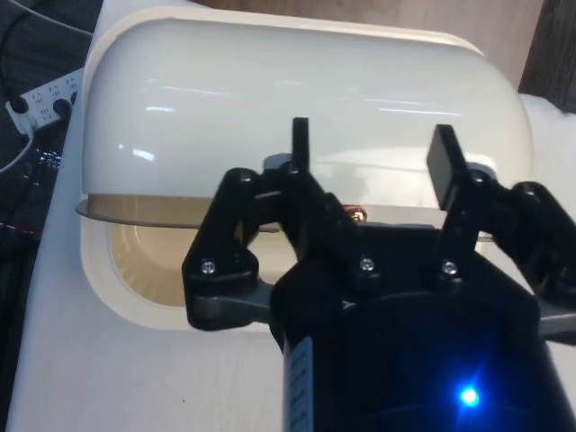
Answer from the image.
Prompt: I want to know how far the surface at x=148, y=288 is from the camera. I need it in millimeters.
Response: About 486 mm.

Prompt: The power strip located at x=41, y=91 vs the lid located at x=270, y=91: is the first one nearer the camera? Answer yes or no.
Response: no

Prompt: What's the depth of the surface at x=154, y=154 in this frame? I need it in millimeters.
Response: That's 325 mm.

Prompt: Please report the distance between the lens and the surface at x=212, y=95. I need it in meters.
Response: It's 0.333 m away.

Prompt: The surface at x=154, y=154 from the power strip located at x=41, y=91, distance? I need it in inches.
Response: roughly 44.1 in

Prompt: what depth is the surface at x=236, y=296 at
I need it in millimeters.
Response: Close to 155 mm.

